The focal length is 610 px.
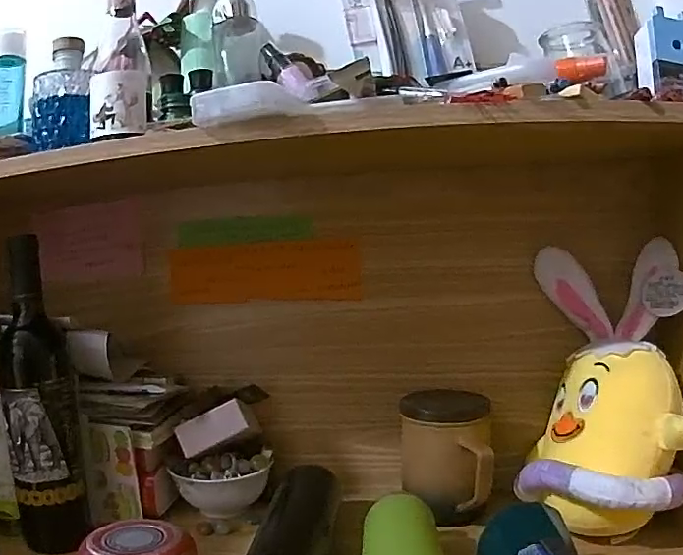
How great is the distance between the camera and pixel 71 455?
48.8cm

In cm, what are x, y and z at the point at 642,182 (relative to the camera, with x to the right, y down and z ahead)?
(32.3, -11.1, 59.0)

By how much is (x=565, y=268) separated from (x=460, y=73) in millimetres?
217

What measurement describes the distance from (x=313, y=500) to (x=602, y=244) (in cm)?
39.5

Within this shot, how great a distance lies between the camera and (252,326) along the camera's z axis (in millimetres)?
647

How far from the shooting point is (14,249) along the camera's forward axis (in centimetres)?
48.0

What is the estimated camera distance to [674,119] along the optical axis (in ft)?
1.248

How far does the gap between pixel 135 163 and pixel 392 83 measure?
20.8cm

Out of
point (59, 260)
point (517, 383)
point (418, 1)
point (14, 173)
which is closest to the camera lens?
point (14, 173)

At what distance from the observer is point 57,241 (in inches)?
26.23

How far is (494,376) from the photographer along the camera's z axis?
62.2 centimetres

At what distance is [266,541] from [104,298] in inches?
15.04

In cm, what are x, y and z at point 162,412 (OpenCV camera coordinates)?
(-17.4, 13.0, 56.2)

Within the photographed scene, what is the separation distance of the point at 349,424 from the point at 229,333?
16.4 centimetres

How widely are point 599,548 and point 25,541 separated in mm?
548

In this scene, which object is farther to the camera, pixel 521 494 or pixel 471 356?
pixel 471 356

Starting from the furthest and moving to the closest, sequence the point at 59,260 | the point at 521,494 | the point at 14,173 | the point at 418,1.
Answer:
the point at 59,260, the point at 418,1, the point at 521,494, the point at 14,173

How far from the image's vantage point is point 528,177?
23.92 inches

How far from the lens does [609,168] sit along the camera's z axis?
59.4 cm

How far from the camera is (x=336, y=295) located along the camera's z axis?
25.04 inches

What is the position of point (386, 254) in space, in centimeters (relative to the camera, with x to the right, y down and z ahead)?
(4.7, -2.4, 62.9)

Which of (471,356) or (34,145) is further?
(471,356)

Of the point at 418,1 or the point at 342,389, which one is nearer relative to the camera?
the point at 418,1
